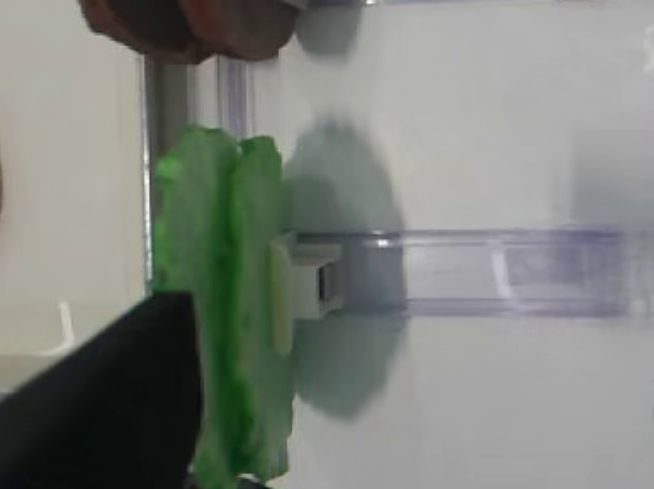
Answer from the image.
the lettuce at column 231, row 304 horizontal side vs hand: left
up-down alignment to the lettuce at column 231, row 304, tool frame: 0.059 m down
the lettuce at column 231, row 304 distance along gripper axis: 0.111 m
